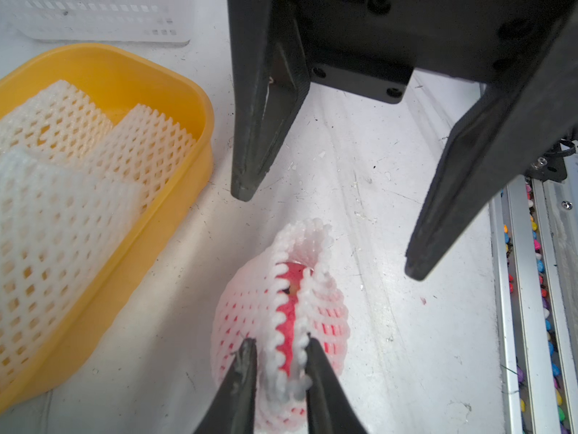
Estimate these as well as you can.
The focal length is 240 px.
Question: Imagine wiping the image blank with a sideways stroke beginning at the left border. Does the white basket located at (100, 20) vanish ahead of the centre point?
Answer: yes

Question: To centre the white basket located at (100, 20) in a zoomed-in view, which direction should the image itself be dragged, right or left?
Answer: right

